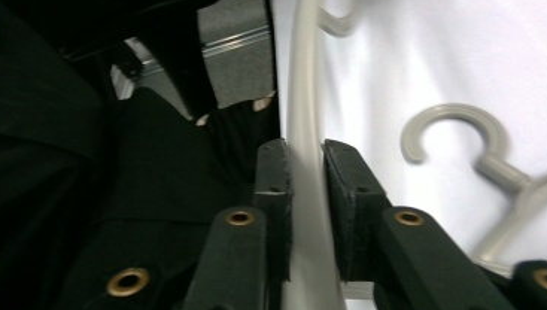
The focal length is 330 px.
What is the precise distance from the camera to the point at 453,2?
29.3 cm

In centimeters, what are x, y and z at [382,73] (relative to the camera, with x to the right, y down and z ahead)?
(9.4, -7.0, 27.6)

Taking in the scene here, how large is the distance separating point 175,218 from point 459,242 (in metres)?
0.22

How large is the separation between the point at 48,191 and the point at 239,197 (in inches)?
6.18

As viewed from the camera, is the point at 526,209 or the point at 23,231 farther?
the point at 23,231

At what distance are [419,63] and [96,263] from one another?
308 mm

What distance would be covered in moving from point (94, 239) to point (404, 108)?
0.27m

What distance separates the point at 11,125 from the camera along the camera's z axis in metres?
0.23

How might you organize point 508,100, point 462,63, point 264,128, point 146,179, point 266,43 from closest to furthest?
point 508,100 → point 462,63 → point 146,179 → point 264,128 → point 266,43

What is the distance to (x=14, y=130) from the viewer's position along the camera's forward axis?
0.746ft

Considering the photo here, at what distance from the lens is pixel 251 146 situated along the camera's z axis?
0.40m

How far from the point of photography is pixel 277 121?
39.0cm

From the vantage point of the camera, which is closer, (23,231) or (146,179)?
(23,231)

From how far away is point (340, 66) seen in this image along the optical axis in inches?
11.64

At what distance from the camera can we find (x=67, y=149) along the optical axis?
0.25 metres

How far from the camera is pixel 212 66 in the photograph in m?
1.43

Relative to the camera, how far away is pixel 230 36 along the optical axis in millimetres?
1491

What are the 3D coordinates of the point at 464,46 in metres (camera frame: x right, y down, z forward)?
(0.159, -0.090, 0.264)

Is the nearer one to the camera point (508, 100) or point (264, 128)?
point (508, 100)

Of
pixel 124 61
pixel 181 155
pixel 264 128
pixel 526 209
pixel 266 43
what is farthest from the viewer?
pixel 124 61

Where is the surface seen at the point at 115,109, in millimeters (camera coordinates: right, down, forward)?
(-188, -54, 386)

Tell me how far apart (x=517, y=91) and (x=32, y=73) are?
39.4cm

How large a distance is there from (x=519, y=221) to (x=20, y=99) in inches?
13.90
